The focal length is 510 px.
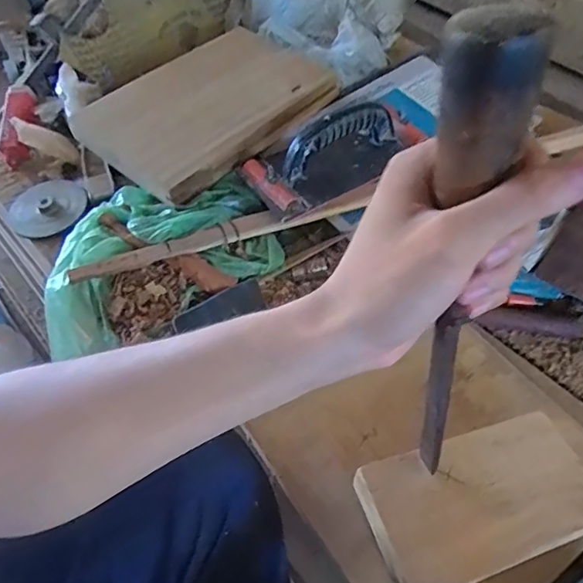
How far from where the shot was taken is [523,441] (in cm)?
39.7

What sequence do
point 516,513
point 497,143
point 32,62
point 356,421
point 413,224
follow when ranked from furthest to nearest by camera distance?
point 32,62
point 356,421
point 516,513
point 413,224
point 497,143

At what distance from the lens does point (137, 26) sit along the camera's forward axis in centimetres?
79.8

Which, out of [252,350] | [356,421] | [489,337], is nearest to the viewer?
[252,350]

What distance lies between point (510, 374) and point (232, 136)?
40.1 cm

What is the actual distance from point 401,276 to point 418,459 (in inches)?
9.18

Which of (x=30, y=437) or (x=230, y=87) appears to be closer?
(x=30, y=437)

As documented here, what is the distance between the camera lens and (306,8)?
754mm

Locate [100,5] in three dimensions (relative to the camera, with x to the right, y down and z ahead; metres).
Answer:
(-0.285, -0.427, 0.779)

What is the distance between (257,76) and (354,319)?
54.8 centimetres

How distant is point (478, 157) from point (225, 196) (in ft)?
1.391

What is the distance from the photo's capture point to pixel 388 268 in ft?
0.675

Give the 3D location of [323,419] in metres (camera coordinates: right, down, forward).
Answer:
(0.028, 0.111, 0.438)

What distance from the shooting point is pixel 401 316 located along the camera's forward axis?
209mm

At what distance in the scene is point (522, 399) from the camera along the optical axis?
0.470 m

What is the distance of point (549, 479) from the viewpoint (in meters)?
0.376

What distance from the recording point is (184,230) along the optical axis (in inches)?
21.69

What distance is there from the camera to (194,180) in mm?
580

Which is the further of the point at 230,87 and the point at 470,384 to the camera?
the point at 230,87

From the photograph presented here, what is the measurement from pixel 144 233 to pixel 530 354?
43.0 cm

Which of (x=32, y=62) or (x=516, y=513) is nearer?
(x=516, y=513)

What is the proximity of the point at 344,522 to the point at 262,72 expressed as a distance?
55.1cm

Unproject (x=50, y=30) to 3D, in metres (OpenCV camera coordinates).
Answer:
(-0.377, -0.408, 0.816)
